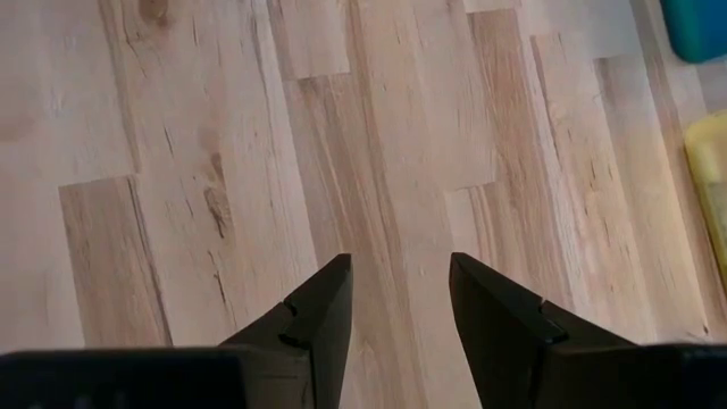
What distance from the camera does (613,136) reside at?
266 millimetres

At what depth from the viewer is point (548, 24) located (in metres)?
0.264

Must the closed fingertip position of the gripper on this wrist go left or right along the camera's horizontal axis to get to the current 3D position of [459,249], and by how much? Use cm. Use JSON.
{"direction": "right", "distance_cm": 4.8}

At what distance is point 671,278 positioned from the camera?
26.6 centimetres

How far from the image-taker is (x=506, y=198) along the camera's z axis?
0.248 meters

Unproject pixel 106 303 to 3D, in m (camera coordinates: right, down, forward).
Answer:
(-0.147, 0.055, 0.204)

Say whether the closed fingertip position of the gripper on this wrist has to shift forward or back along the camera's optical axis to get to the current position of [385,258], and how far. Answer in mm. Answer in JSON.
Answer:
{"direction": "forward", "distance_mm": 123}

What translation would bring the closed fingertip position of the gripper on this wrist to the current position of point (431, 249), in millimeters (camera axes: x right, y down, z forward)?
(29, 10, 128)

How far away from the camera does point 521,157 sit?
0.253 metres

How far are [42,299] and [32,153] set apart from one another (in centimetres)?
8.1

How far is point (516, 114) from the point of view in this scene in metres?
0.255

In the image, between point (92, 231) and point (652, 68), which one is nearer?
point (92, 231)

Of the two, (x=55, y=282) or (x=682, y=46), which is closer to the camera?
(x=55, y=282)

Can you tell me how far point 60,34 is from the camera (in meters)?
0.210

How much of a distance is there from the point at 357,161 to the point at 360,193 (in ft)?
0.066

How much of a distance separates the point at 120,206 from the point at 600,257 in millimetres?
310

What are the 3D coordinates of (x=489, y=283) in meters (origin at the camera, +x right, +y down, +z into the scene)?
(0.027, 0.018, 0.083)

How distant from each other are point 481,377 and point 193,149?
0.200 metres

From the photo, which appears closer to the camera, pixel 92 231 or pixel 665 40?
pixel 92 231

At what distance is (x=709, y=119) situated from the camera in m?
0.271

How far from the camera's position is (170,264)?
21.1 centimetres

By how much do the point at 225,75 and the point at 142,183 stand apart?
0.264ft

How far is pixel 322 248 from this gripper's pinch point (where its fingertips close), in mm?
123

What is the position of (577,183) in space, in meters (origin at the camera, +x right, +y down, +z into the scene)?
(0.146, -0.015, 0.258)

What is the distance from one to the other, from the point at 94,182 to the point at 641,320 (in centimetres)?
36.5
